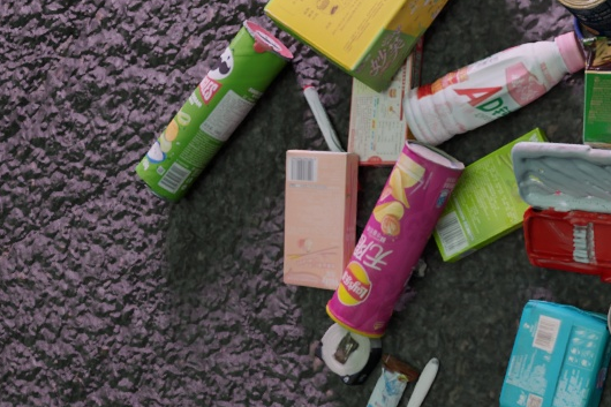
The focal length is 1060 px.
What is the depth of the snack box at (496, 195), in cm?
113.8
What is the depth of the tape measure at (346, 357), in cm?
119.5
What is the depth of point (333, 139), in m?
1.234
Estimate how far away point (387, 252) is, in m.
1.103
